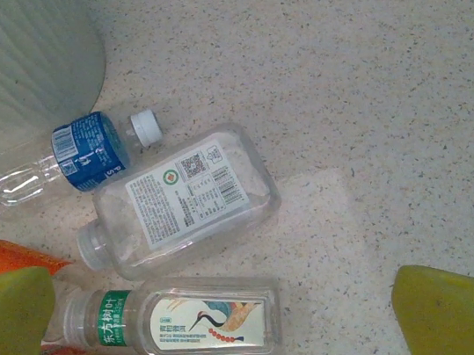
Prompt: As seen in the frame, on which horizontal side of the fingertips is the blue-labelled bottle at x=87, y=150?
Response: left

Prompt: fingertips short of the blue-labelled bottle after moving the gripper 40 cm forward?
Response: no

